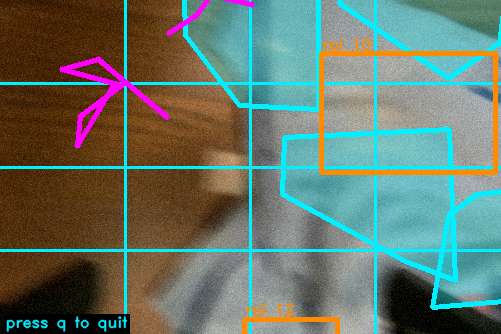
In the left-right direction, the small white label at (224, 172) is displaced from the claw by eleven millimetres left.
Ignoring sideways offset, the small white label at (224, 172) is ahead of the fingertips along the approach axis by one hundred seven millimetres.
